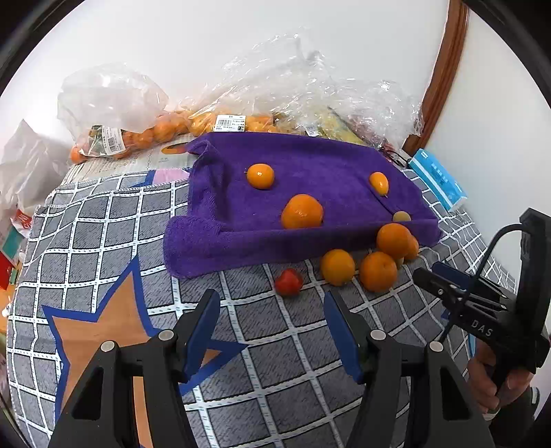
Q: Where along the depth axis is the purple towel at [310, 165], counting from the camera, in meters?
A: 0.321 meters
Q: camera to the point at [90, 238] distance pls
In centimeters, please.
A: 16.6 centimeters
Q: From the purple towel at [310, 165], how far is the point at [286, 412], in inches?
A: 12.7 inches
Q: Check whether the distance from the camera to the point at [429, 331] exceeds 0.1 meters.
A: yes
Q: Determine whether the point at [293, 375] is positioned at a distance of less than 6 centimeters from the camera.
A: no
